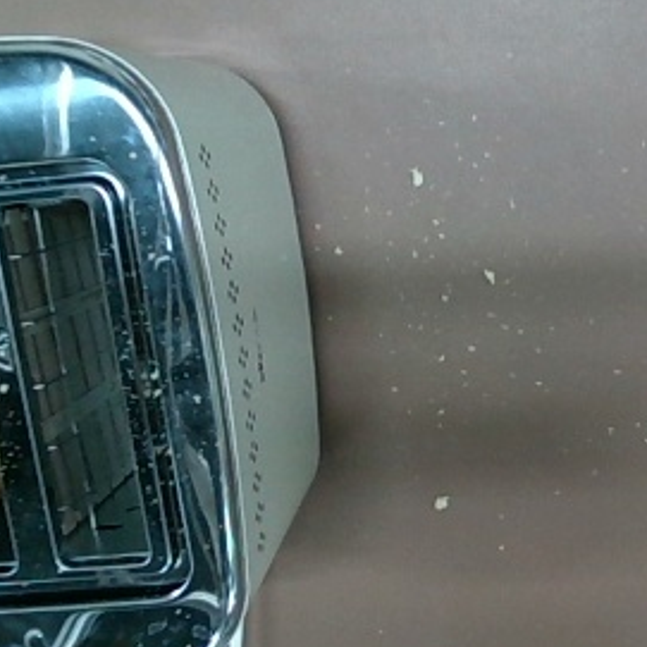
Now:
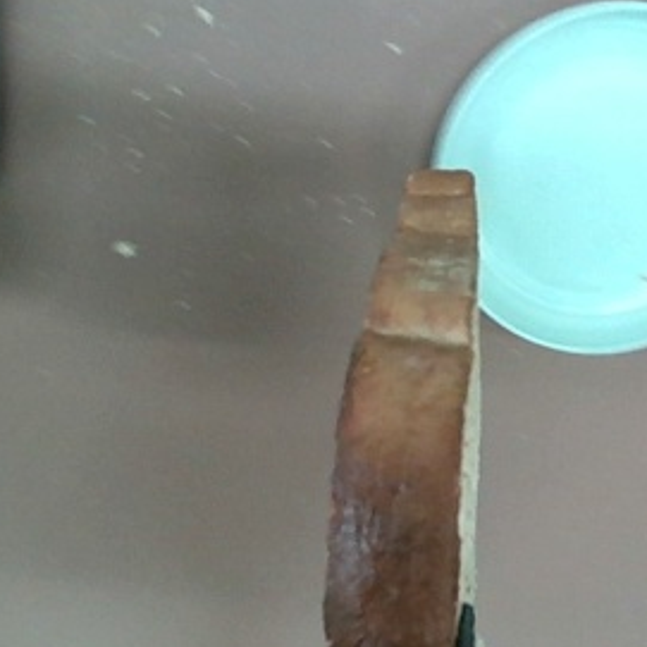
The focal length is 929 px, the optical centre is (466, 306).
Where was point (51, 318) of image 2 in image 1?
[379, 577]
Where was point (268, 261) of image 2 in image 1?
[576, 494]
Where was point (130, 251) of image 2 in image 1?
[444, 504]
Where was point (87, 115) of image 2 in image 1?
[394, 385]
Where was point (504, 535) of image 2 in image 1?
out of view
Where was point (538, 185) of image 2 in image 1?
out of view
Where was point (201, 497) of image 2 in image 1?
out of view
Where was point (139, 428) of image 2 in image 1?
out of view
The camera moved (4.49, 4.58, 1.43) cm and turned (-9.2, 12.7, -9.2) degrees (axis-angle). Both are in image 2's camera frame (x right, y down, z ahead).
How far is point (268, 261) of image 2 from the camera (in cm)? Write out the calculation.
In image 1: (576, 494)
Lens distortion: small
Corrected for the turn = (576, 494) rotated by (9.2, -12.7, 9.2) degrees = (350, 341)
Shift in x = 350 − 268 = 82 px
Pixels from centre = 350 − 466 = -116 px
Depth = (focal length × move right − pixels from centre × move ahead) / shift = (929 × 4.49 − (-116) × 1.43) / 82 = (4171.21 − (-165.88)) / 82 = 4337.09 / 82 = 52.9 cm
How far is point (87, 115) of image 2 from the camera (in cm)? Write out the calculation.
In image 1: (394, 385)
Lens distortion: small
Corrected for the turn = (394, 385) rotated by (9.2, -12.7, 9.2) degrees = (180, 205)
Shift in x = 180 − 87 = 93 px
Pixels from centre = 180 − 466 = -286 px
Depth = (focal length × move right − pixels from centre × move ahead) / shift = (929 × 4.49 − (-286) × 1.43) / 93 = (4171.21 − (-408.98)) / 93 = 4580.19 / 93 = 49.2 cm
